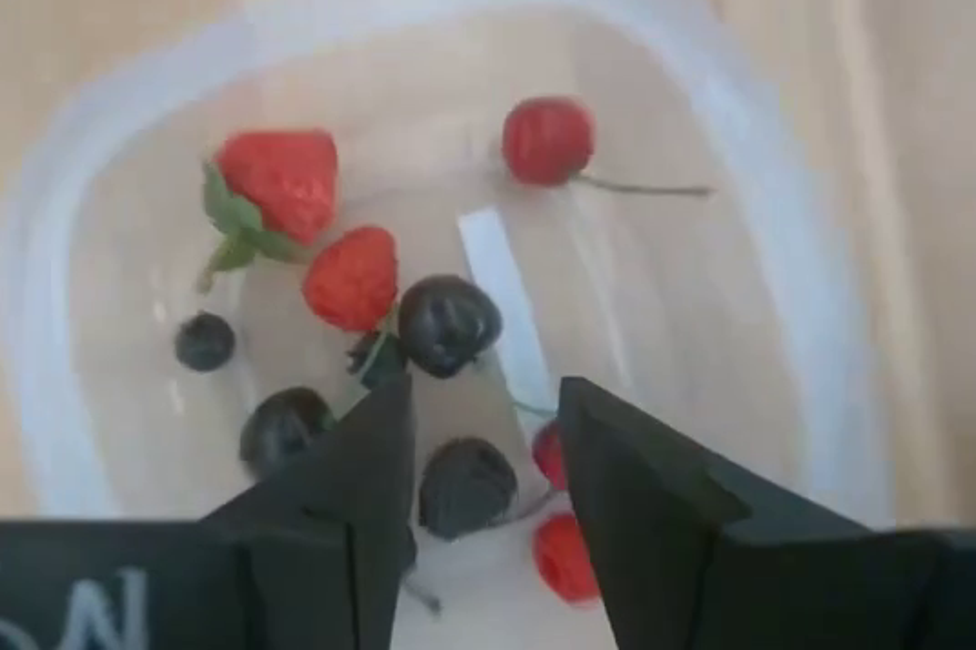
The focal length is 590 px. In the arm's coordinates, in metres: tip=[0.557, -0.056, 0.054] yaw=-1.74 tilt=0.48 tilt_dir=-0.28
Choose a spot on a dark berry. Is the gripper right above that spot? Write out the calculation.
Dark berry: at (467, 485)
Going straight down, the gripper lands at: (459, 414)
Error right in the image ≈ 0.001 m
Error up in the image ≈ -0.017 m
Image right, in the arm's axes = (cos(yaw), sin(yaw)) = (cos(-1.74), sin(-1.74)) = (-0.168, -0.986)
Image up, in the arm's axes = (-sin(yaw), cos(yaw)) = (0.986, -0.168)
Move = error right * image right + error up * image up = 0.001 * (-0.168, -0.986) + (-0.017) * (0.986, -0.168) = (-0.017, 0.002) m
New position = tip + move = (0.557, -0.056) + (-0.017, 0.002) = (0.540, -0.054) m
Length of the move = sqrt((-0.017)^2 + 0.002^2) = 0.017 m
Lined up (within 0.02 m)? 0.017 < 0.02, so yes
